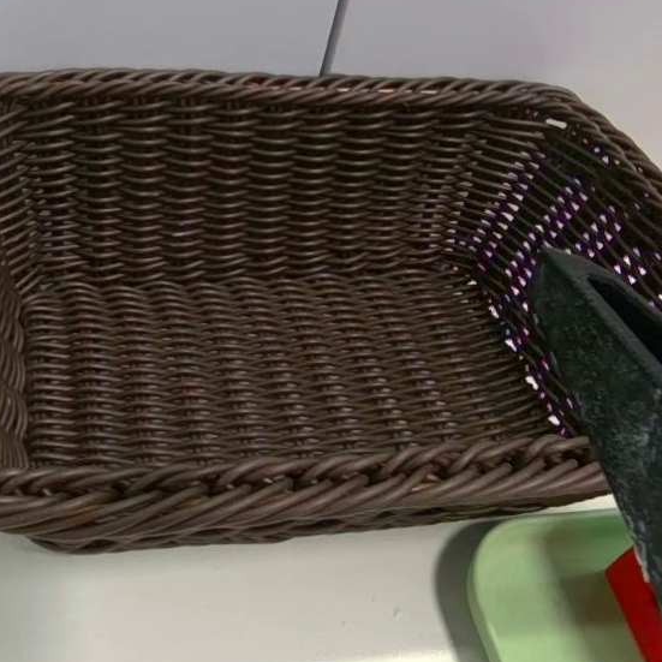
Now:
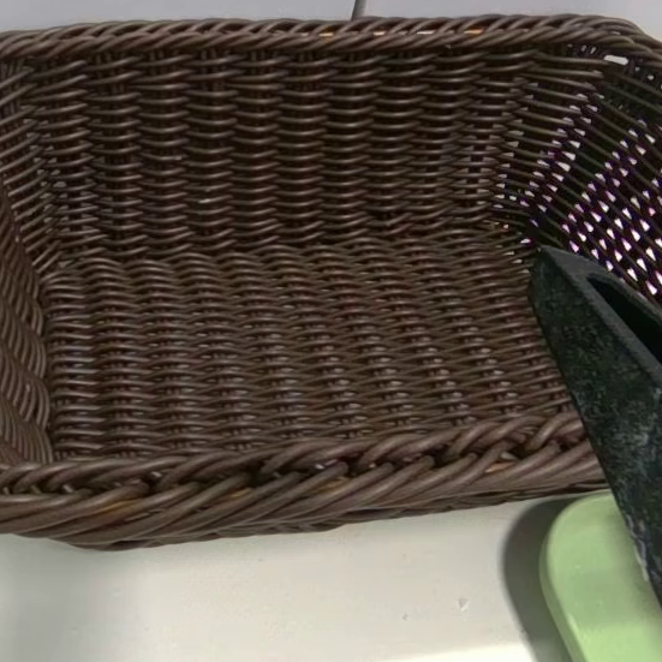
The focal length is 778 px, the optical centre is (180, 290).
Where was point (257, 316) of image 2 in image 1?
[222, 343]
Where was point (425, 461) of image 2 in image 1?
[361, 479]
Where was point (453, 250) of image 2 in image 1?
[406, 288]
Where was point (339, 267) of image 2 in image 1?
[300, 300]
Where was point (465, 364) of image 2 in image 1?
[410, 394]
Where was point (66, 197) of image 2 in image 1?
[50, 225]
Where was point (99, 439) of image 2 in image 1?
[71, 451]
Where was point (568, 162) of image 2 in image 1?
[512, 213]
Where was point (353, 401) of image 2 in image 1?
[307, 425]
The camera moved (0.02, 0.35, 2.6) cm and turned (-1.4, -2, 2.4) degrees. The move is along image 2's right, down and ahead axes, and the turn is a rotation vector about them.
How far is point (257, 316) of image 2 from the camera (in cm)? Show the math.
In image 1: (222, 343)
Lens distortion: small
Without the rotation = (222, 343) rotated by (1.4, 2, -2.4) degrees = (251, 322)
Shift in x = 251 - 257 = -6 px, too small to triangulate
Estimated depth ≈ 32.4 cm
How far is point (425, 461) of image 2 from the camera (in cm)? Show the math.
In image 1: (361, 479)
Lens distortion: small
Without the rotation = (361, 479) rotated by (1.4, 2, -2.4) degrees = (396, 452)
Shift in x = 396 - 425 = -29 px
Pixels from centre = 396 - 180 = 216 px
Depth = (focal length · move right - pixels from centre · move ahead) / shift = (778 · 0.02 - 216 · 2.6) / (-29) = (15.56 - 561.6) / (-29) = -546.04 / (-29) = 18.8 cm
